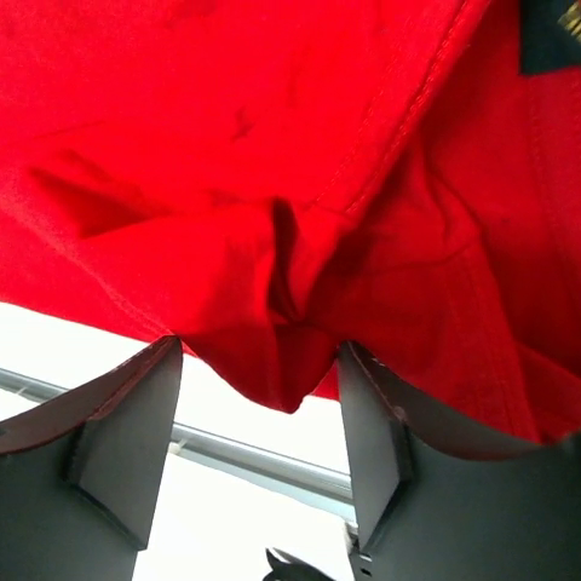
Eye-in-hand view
Operator: If I'm looking through this camera, how far away is the collar label located at (559, 34)?
Robot: 89 millimeters
Operator: Is the collar label located at (559, 34) to your left, gripper-wise?
Robot: No
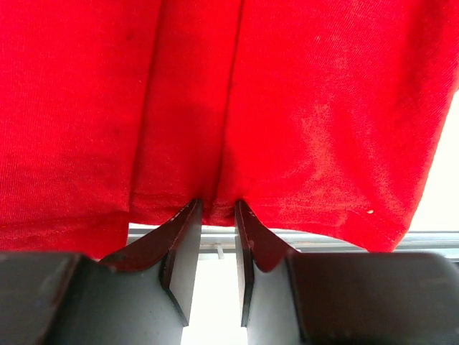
Operator: If I'm looking through this camera, how far away is the red t-shirt located at (287, 108)?
Robot: 122 millimeters
Operator: Is the red t-shirt located at (287, 108) to your left, gripper-wise?
Robot: No
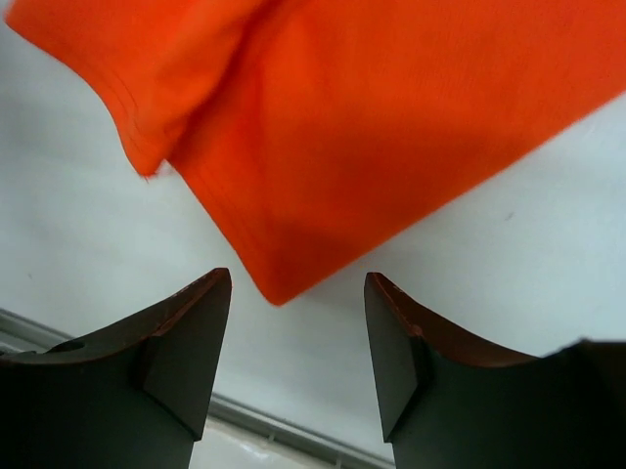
Operator: If I'm looking through this camera, how far away is the orange t-shirt located at (373, 117)?
Robot: 163 millimeters
Operator: Is the orange t-shirt located at (373, 117) to your left, gripper-wise?
Robot: No
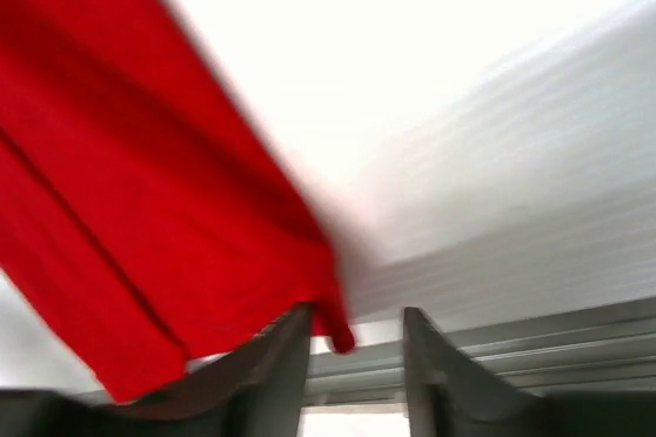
Operator: If I'm looking through this camera, how far away is the metal rail located at (564, 334)?
Robot: 153 millimeters
Operator: Is the metal rail located at (564, 334) to your left, gripper-wise?
Robot: No
